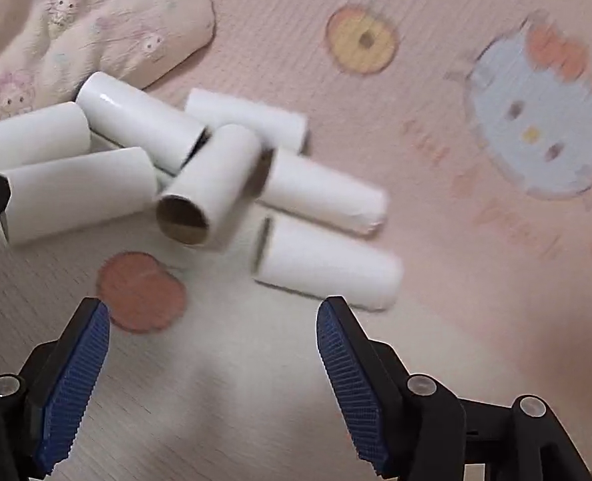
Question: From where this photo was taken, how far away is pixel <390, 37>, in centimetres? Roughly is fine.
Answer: Somewhere near 33 centimetres.

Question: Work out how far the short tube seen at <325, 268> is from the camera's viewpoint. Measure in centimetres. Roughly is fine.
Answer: 27 centimetres, roughly.

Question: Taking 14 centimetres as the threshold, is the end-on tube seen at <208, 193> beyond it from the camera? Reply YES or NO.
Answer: YES.

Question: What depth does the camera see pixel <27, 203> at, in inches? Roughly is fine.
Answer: Looks like 7 inches.

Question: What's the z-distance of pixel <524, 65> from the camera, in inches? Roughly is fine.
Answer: Somewhere near 12 inches.

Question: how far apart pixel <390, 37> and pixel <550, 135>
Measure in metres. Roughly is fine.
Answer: About 0.18 metres apart.

